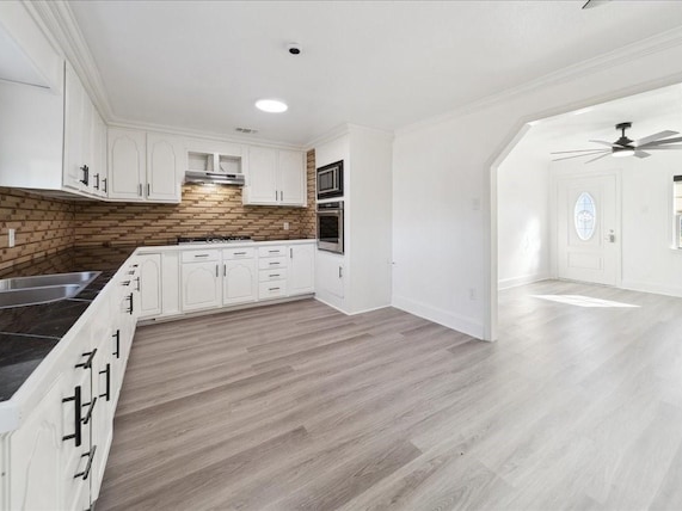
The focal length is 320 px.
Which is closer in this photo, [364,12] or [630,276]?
[364,12]

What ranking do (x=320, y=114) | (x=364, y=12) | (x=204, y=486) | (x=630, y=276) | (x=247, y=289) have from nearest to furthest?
(x=204, y=486) → (x=364, y=12) → (x=320, y=114) → (x=247, y=289) → (x=630, y=276)

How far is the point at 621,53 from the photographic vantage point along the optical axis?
2.16 meters

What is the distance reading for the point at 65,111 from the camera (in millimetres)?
2131

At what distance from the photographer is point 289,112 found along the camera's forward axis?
355 centimetres

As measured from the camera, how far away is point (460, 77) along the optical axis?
2.66 m

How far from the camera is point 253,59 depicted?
241 centimetres

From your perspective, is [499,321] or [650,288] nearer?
[499,321]

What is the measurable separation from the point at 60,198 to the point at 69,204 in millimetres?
496

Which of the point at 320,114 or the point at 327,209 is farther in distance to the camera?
the point at 327,209

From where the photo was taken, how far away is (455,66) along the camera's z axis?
248 centimetres

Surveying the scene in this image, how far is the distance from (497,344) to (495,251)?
36.8 inches

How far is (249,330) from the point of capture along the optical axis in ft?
12.0

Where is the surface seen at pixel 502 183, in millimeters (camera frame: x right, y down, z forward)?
(2879, -1283, 5539)

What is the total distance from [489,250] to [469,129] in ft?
4.24

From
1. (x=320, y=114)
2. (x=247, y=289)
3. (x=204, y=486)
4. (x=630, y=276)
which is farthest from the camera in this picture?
(x=630, y=276)

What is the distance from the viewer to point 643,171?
16.8 ft

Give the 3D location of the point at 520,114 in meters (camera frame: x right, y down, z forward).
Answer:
(1.65, -1.30, 2.85)

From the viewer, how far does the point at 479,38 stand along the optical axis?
6.90 feet

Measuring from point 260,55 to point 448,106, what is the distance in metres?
1.99

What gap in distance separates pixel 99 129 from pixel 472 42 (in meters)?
3.56

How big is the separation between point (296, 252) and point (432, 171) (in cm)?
226

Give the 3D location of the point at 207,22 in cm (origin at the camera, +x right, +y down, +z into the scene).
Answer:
(-81, -143, 200)
